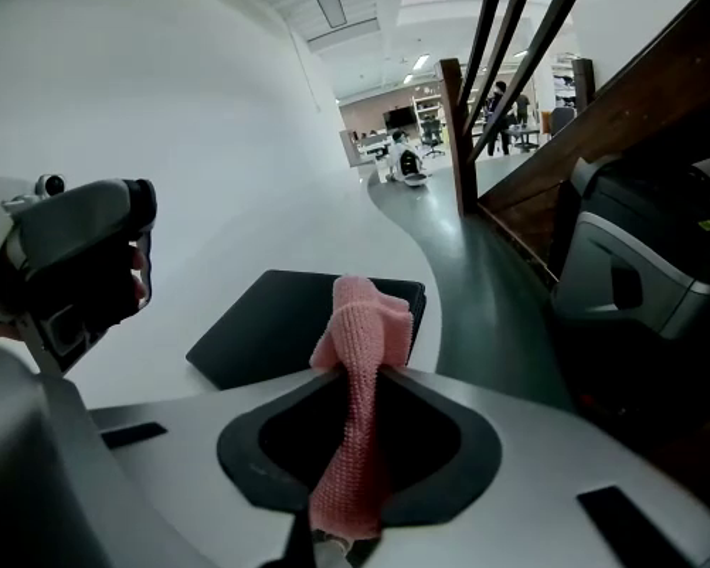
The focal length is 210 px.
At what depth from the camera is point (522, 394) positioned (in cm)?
64.7

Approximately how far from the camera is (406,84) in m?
4.202

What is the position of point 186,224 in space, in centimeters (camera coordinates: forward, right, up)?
(55.5, -53.0, 17.4)

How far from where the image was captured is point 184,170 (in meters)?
0.538

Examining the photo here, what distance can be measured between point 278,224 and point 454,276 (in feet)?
3.595

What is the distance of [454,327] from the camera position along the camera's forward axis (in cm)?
99.8

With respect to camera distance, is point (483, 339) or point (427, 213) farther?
point (427, 213)

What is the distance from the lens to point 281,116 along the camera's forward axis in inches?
47.00

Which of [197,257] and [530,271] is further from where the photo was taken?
[530,271]

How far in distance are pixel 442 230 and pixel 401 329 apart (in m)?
1.804

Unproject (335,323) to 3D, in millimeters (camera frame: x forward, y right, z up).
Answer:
(106, -10, -20)

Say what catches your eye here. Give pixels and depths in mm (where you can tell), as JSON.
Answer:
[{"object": "cloth", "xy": [362, 336], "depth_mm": 102}, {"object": "book", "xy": [275, 327]}]

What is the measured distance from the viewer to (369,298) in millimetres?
111

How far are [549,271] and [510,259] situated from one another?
1.002 ft

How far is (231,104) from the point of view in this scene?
72.6cm

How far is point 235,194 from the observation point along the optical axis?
2.554ft

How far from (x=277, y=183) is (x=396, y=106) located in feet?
18.699

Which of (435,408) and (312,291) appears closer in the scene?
(435,408)
